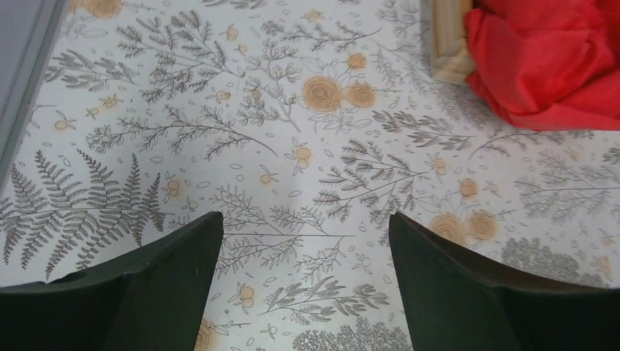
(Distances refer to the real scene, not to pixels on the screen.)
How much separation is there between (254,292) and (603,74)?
38.1cm

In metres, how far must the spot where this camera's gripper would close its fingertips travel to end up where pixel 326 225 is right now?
0.135

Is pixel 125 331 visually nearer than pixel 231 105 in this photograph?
Yes

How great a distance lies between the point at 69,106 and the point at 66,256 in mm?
126

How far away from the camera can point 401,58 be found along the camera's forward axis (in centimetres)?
33.9

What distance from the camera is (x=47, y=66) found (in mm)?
273

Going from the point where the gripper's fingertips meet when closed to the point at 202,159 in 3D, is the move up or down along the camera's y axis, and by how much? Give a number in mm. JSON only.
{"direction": "up", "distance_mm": 36}

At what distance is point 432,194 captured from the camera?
1.005 ft

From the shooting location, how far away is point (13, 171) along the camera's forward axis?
0.248m

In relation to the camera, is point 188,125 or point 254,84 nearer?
point 188,125

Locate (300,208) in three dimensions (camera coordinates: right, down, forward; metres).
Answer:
(-0.009, 0.027, 0.280)

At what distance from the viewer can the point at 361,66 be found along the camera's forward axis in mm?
327

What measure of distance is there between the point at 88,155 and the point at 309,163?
18.7cm

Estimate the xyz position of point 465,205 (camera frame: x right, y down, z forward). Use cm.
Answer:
(15.2, 2.8, 31.0)

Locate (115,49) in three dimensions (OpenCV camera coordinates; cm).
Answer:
(-18.0, -11.8, 28.6)

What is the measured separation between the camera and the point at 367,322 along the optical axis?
26.7cm

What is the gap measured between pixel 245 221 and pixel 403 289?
0.169m

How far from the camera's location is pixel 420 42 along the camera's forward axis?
0.348 metres

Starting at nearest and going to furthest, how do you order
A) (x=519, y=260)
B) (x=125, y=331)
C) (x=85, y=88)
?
(x=125, y=331), (x=85, y=88), (x=519, y=260)

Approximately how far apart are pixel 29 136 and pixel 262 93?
0.642 ft

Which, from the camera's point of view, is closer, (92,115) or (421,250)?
(421,250)

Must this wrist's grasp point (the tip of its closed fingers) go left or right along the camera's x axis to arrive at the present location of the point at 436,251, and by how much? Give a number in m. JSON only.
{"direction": "right", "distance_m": 0.041}

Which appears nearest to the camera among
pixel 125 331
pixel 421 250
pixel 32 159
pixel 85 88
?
pixel 125 331

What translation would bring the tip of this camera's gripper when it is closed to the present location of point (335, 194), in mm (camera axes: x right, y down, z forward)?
(25, -4, 140)

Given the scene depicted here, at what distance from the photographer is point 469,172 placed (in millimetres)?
320

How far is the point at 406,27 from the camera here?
35.0cm

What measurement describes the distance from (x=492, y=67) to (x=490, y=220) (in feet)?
0.476
